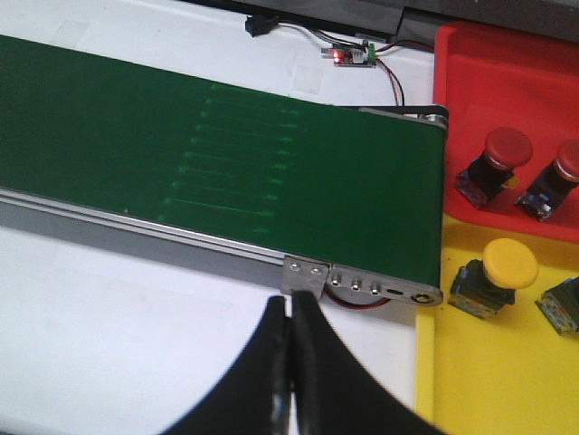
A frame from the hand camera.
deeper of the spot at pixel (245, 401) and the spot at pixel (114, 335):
The spot at pixel (114, 335).
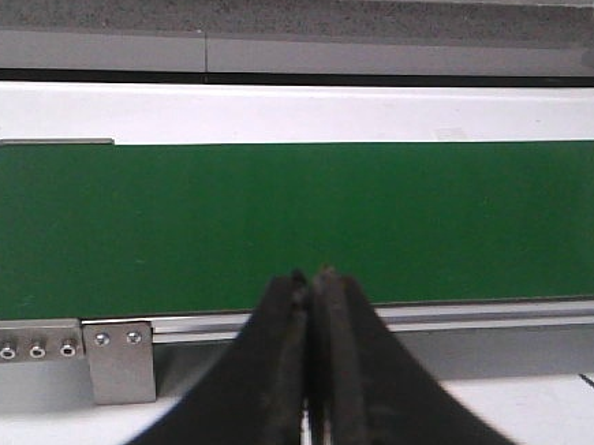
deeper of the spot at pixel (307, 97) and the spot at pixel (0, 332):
The spot at pixel (307, 97).
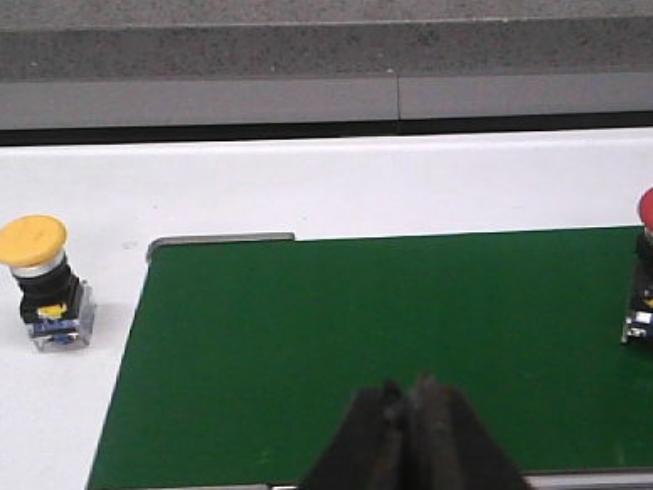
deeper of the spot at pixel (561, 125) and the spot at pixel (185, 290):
The spot at pixel (561, 125).
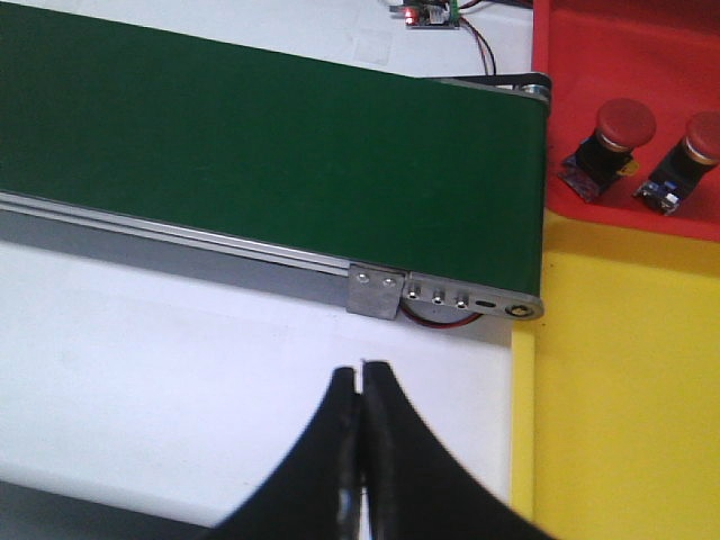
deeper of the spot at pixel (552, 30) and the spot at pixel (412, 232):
The spot at pixel (552, 30).
